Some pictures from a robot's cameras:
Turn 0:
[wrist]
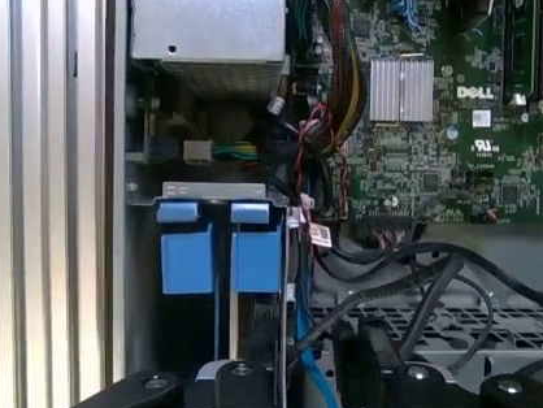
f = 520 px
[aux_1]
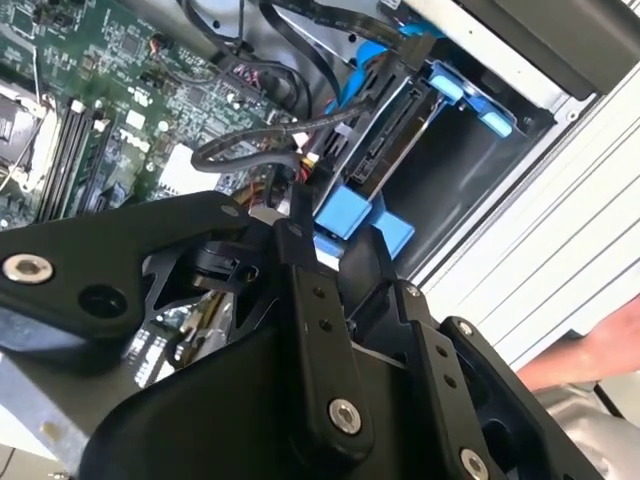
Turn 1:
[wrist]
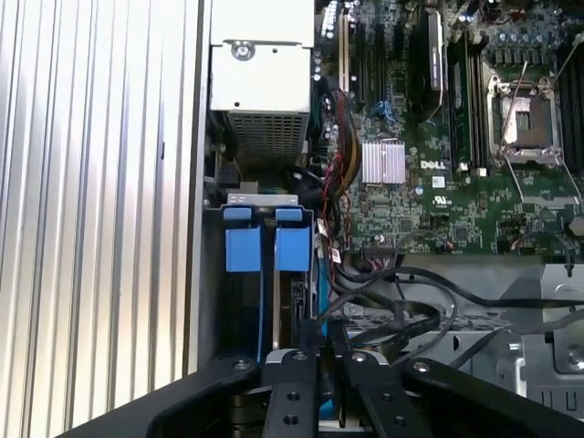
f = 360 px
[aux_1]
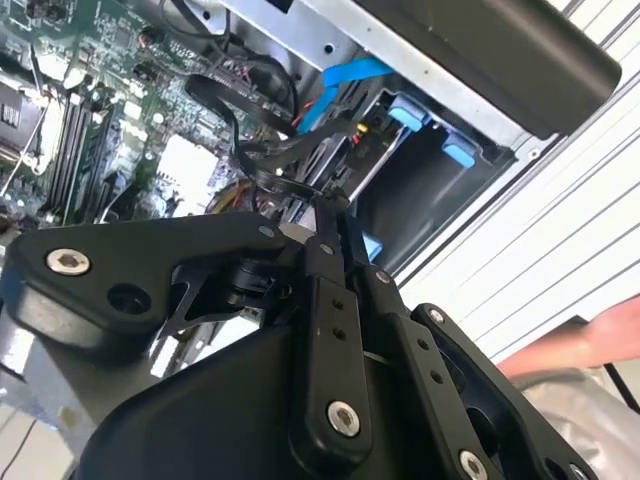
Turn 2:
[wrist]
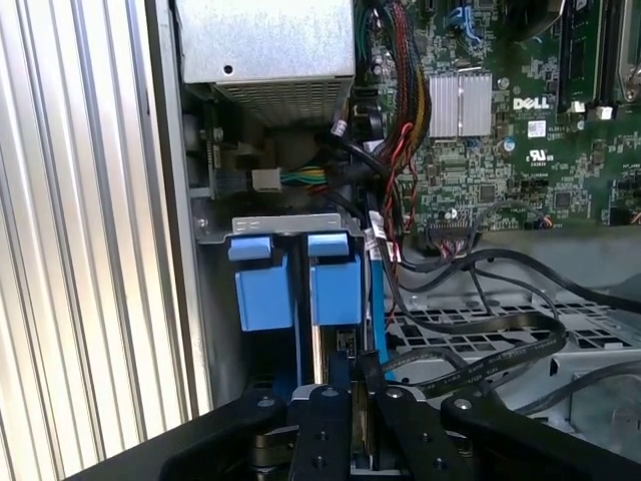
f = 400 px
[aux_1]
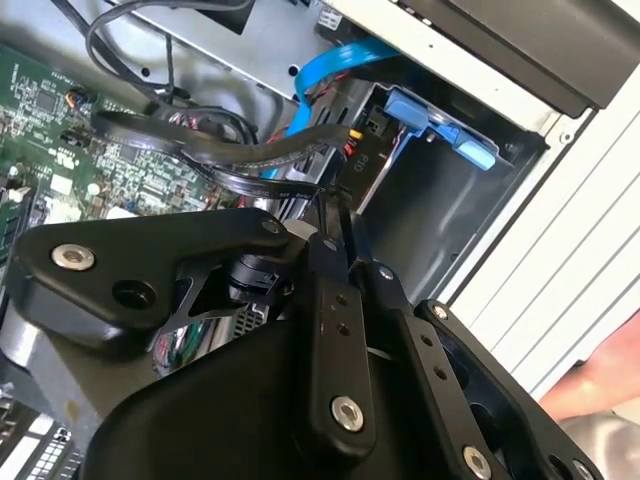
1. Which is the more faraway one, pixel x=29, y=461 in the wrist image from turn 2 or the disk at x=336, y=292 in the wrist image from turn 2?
pixel x=29, y=461 in the wrist image from turn 2
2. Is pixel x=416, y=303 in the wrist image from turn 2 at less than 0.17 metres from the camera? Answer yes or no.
no
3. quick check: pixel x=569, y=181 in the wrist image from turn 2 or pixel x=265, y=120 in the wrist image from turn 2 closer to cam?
pixel x=265, y=120 in the wrist image from turn 2
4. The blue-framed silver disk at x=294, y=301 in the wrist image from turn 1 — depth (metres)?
approx. 0.224 metres
